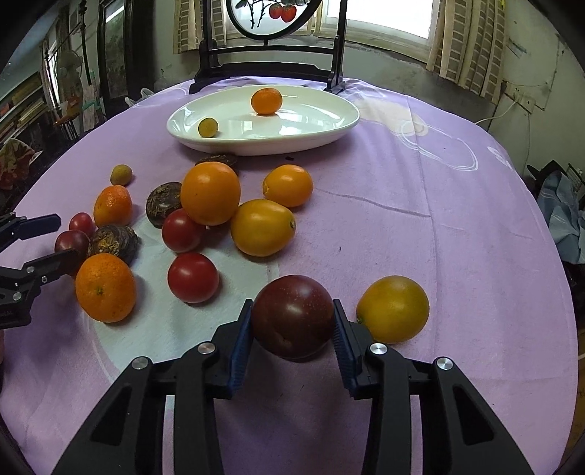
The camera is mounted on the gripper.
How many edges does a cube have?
Twelve edges
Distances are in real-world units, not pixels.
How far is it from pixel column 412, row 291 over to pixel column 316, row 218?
about 10 cm
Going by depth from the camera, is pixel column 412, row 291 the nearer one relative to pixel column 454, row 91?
yes
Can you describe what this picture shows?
A black gripper holds a dark reddish round fruit over a table with a pale cloth, where red, orange, yellow and dark round fruits lie near a white plate, with curtained windows behind.
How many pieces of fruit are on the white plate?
There are two pieces on the white plate.
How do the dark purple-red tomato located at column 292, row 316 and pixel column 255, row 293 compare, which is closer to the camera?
the dark purple-red tomato located at column 292, row 316
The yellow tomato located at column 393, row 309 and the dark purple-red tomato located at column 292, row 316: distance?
about 5 cm
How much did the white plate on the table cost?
I can't tell what the plate cost from the photo.
